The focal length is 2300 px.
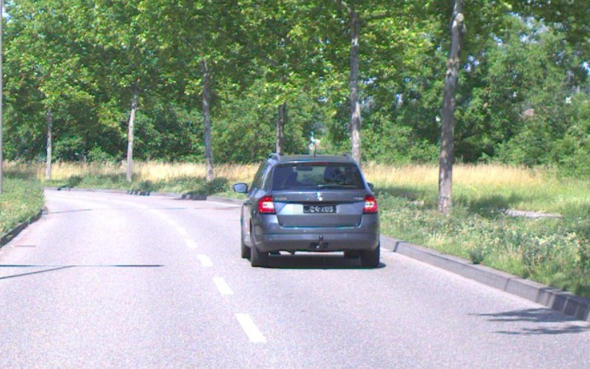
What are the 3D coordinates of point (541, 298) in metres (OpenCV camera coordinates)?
(2.53, 1.17, 23.83)

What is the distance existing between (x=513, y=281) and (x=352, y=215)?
3.40 metres

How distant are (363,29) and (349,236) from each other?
35.7m

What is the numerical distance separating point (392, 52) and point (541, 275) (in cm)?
5023

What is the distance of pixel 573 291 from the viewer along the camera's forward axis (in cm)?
2296

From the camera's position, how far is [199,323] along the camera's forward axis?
20.8 meters

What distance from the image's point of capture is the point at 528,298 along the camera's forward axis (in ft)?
80.4

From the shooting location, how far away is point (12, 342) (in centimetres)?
1873

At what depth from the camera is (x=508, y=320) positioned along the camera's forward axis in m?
21.5

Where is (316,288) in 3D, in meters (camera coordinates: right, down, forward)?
(0.24, 1.18, 26.41)

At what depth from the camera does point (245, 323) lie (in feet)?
68.3

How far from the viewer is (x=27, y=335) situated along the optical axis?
19.5 meters

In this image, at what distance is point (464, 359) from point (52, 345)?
338 cm

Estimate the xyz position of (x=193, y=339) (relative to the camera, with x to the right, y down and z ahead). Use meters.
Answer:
(-0.85, 1.29, 19.26)

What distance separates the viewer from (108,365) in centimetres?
1680

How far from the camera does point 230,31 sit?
260 ft
